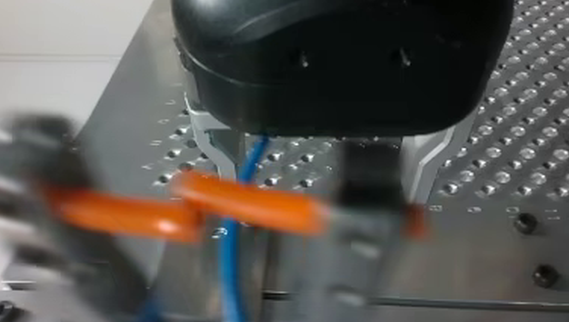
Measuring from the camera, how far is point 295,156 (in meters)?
0.275

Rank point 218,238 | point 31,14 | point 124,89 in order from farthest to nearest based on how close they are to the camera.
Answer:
point 31,14, point 124,89, point 218,238

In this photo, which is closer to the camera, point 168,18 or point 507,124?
point 507,124

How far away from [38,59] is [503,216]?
1.709m

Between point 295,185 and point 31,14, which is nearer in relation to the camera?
point 295,185

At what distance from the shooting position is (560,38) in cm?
36.4

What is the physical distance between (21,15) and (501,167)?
1621mm

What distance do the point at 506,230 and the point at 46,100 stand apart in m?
1.510

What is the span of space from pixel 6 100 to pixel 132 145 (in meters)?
1.421

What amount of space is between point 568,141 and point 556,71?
7.5 centimetres

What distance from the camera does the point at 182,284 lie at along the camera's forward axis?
211 millimetres

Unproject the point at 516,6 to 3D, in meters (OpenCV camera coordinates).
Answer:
(0.201, -0.134, 0.400)

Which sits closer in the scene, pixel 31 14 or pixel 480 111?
pixel 480 111

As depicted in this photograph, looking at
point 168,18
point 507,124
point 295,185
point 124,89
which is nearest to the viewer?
point 295,185

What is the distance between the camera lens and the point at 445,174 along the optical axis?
0.264 m

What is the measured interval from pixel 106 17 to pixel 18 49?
13.96 inches

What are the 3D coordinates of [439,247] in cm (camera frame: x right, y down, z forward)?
(7.7, 4.3, 22.9)

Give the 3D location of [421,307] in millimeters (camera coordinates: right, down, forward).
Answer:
(61, 66, 206)

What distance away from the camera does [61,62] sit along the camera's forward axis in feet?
5.224

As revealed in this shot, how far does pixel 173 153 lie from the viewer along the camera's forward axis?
281 mm

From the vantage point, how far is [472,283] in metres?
0.214

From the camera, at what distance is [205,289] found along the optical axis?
0.209 m

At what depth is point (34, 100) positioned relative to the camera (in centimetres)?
145.7
